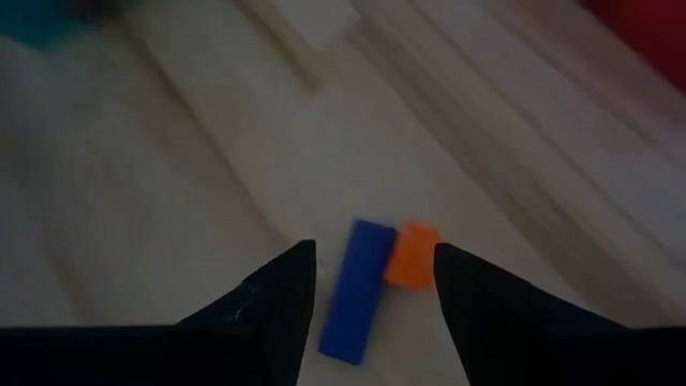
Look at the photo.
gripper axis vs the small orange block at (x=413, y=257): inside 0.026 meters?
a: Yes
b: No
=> b
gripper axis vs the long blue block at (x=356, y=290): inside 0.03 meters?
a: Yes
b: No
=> b
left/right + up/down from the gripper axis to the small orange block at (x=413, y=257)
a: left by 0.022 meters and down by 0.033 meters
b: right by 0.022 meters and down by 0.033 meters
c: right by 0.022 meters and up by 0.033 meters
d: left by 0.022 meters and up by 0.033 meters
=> b
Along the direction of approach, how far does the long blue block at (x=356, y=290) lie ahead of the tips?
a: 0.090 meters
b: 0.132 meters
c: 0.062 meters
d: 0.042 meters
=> c
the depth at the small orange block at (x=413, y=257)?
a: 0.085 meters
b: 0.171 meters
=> b
